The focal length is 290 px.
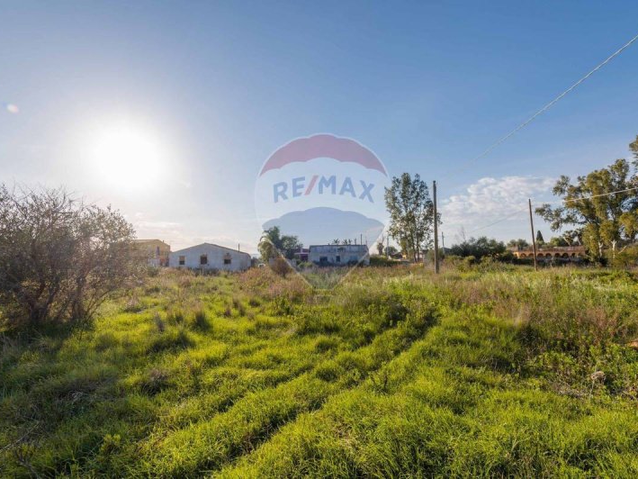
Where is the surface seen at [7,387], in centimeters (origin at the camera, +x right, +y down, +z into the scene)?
(-412, 196, 384)

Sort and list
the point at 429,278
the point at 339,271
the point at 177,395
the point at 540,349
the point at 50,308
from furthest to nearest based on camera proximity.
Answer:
the point at 339,271 > the point at 429,278 > the point at 50,308 > the point at 540,349 > the point at 177,395

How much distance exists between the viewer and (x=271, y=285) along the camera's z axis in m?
11.0

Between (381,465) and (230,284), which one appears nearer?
(381,465)

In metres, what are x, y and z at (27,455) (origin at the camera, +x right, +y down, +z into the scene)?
(-2.51, 1.86, 2.50)

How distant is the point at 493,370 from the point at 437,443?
215 cm

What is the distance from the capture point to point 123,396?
352cm

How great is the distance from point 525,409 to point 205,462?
308 cm

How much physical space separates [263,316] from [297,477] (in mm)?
4987

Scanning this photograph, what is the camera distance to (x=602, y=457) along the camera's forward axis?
7.22 ft

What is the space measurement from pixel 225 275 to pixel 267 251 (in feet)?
50.7

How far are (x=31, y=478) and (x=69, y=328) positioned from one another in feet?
16.9

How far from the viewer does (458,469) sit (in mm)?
2139

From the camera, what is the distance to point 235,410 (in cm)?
318

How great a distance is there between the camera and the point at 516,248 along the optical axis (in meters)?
60.2

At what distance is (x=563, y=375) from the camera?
12.6 feet

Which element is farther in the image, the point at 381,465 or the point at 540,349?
the point at 540,349

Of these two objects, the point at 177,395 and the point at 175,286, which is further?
the point at 175,286

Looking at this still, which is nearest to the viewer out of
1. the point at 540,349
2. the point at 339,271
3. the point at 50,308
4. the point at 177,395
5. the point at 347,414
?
the point at 347,414

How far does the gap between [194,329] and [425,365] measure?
4.62 meters

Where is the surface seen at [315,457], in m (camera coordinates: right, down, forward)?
(-0.03, 1.82, 2.41)

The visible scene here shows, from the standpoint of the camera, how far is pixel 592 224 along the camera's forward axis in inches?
1220

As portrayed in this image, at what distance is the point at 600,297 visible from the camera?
6.81 metres
